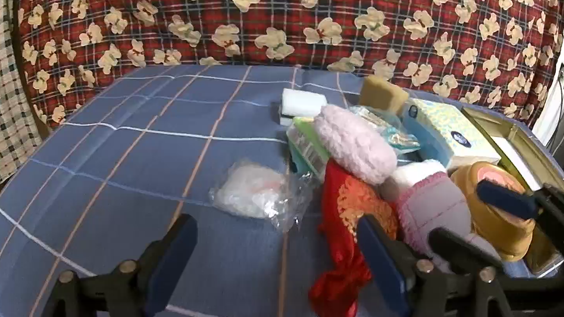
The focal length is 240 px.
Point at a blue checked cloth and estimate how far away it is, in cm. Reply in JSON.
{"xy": [140, 155], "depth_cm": 23.1}
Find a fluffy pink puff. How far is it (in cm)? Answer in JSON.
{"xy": [351, 139], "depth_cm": 16.4}
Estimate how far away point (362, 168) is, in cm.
16.0
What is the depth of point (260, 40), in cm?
43.6
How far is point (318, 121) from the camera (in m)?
0.180
